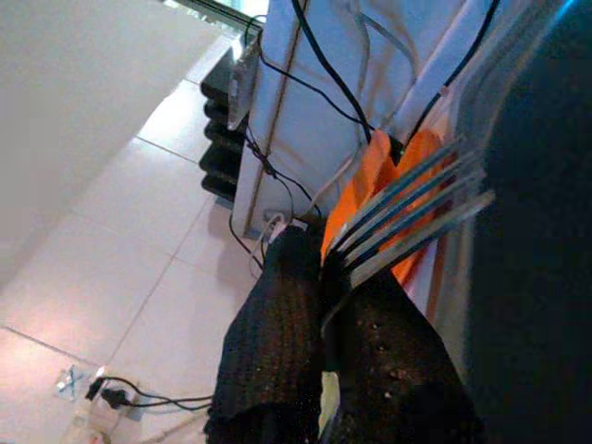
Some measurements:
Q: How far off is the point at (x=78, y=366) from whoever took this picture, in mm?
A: Approx. 773 mm.
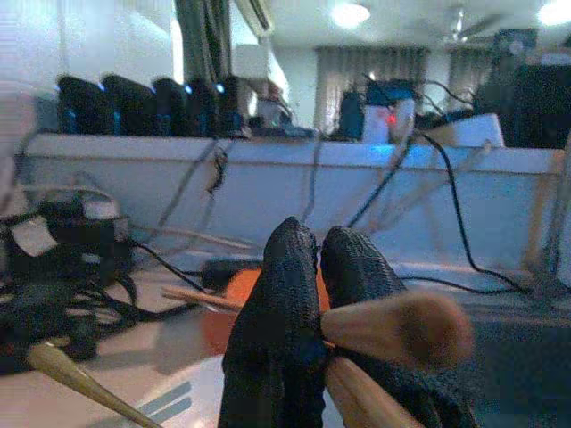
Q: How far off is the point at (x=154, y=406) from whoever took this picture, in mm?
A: Approx. 230 mm.
